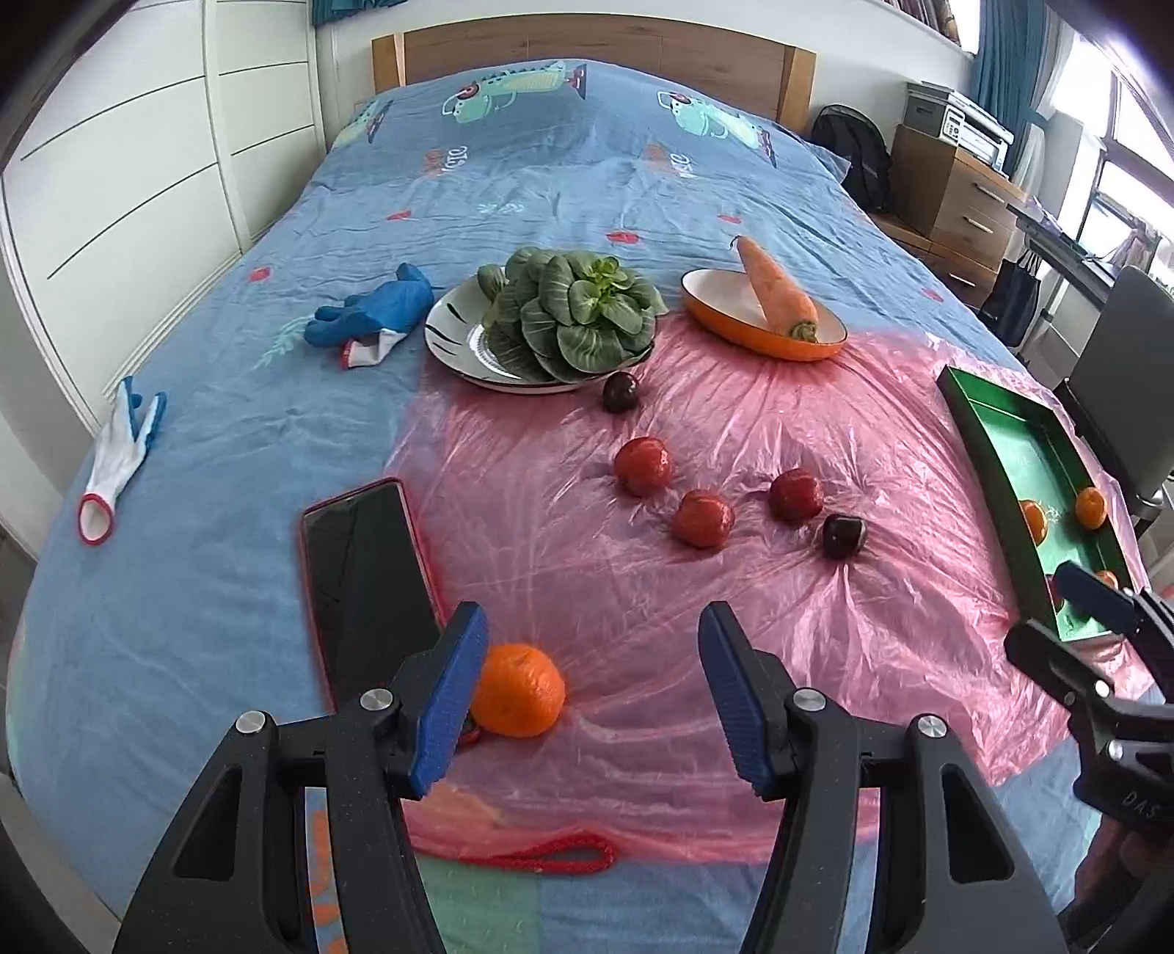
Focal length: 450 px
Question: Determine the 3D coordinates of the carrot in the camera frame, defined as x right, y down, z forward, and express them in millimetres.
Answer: (184, -174, 359)

